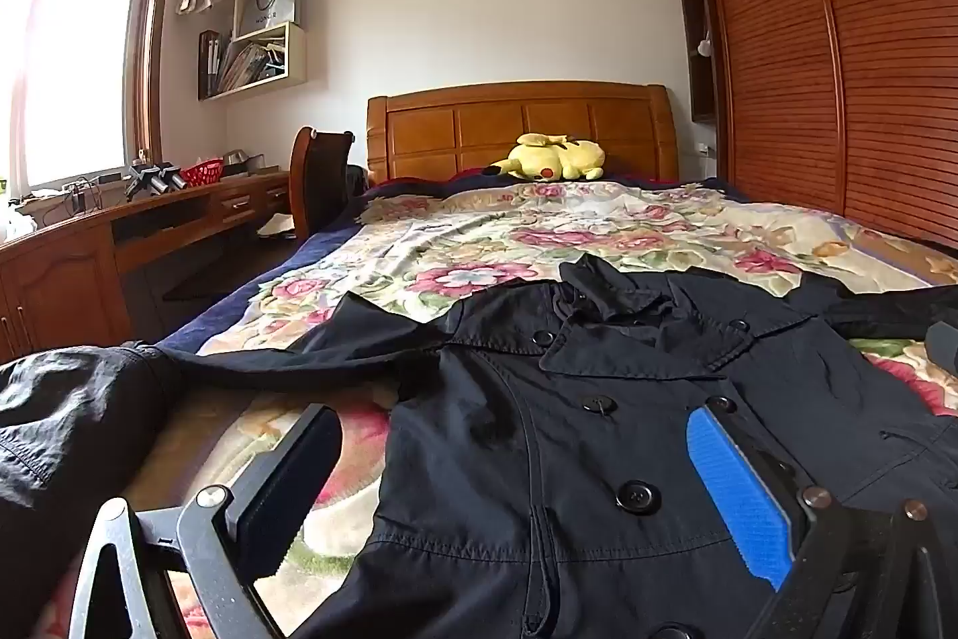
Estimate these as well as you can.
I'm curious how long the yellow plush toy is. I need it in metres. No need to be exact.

It comes to about 0.4 m.

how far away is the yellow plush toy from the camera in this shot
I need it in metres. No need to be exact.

Around 1.5 m.

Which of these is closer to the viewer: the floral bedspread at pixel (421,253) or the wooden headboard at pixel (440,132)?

The floral bedspread is the nearer one.

